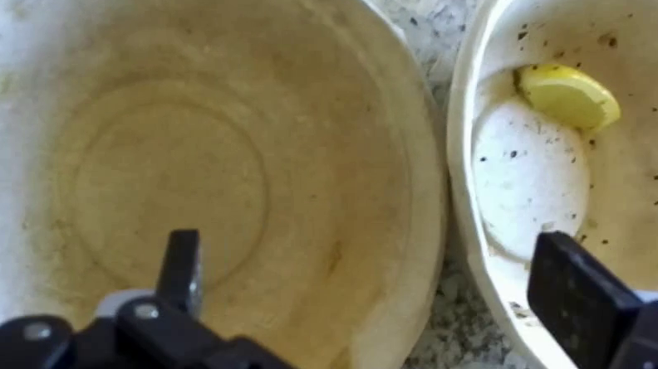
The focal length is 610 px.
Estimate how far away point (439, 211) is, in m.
0.24
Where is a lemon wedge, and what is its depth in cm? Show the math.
Position in the image: (559, 89)
Opposite edges: (518, 68), (615, 121)
Span in pixels = sqrt((615 - 518)^2 + (121 - 68)^2) = 111 px
Physical span ≈ 5.5 cm
Depth = focal length * physical span / span in pixels = 610 * 5.5 / 111 = 30.2 cm
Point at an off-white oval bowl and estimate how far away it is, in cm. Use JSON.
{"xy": [156, 84], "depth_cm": 26.5}
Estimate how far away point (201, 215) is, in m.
0.27
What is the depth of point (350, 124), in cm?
26.4
